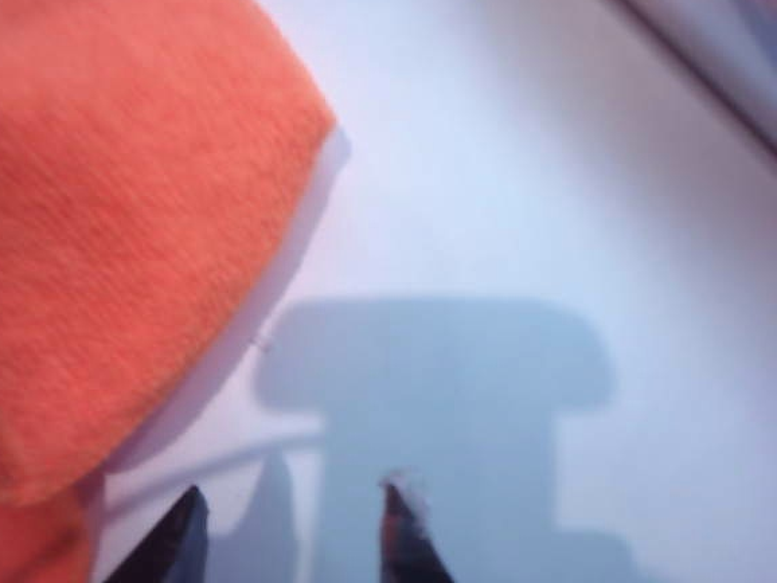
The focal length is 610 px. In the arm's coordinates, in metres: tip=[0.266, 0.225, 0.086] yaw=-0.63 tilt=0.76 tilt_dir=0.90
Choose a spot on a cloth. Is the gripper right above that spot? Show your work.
Cloth: pixel (92, 208)
Spot straight below the gripper: (310, 457)
Offset right in the picture: about -0.040 m
Offset up in the picture: about 0.048 m
Picture right, in the arm's axes = (cos(yaw), sin(yaw)) = (cos(-0.63), sin(-0.63)) = (0.808, -0.589)
Picture up, in the arm's axes = (-sin(yaw), cos(yaw)) = (0.589, 0.808)
Move = offset right * picture right + offset up * picture up = -0.040 * (0.808, -0.589) + 0.048 * (0.589, 0.808) = (-0.004, 0.062) m
New position = tip + move = (0.266, 0.225) + (-0.004, 0.062) = (0.262, 0.287) m
Length of the move = sqrt((-0.004)^2 + 0.062^2) = 0.062 m
Lined up (within 0.02 m)? 0.062 >= 0.02, so no
